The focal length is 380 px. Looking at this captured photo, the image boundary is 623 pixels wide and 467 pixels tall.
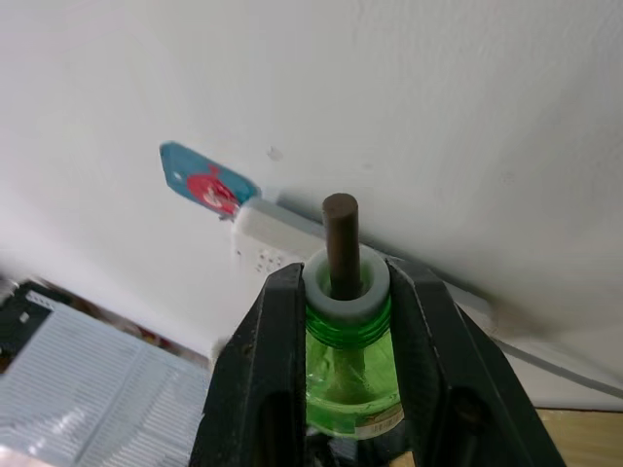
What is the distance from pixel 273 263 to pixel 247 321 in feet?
0.556

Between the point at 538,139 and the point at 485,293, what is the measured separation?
0.142 m

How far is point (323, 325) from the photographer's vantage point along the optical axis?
88mm

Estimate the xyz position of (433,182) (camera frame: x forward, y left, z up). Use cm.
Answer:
(17.8, -5.6, 2.5)

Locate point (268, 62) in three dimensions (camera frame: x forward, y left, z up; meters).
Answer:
(0.151, 0.018, 0.069)

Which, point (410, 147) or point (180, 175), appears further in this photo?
point (180, 175)

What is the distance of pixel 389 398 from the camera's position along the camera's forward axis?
0.100 meters

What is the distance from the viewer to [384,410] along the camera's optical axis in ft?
0.333

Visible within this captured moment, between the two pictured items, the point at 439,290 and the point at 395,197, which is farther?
the point at 395,197

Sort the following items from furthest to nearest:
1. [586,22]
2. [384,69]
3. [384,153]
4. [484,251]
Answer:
1. [484,251]
2. [384,153]
3. [384,69]
4. [586,22]

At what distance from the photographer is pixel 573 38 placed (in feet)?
0.356

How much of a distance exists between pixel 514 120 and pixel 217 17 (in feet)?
0.380

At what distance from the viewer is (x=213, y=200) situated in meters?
0.273

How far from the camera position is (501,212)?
0.180 m

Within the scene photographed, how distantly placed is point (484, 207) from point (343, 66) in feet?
0.313

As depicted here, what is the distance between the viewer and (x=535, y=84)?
12.3 centimetres

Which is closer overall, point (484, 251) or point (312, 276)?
point (312, 276)

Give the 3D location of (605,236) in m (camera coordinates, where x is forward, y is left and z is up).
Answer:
(0.173, -0.134, 0.000)

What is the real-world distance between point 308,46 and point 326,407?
0.122 m

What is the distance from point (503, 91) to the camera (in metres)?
0.128

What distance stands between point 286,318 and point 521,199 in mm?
139

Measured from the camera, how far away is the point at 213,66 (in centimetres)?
16.2

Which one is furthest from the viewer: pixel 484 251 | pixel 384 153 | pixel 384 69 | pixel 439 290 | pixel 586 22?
pixel 484 251
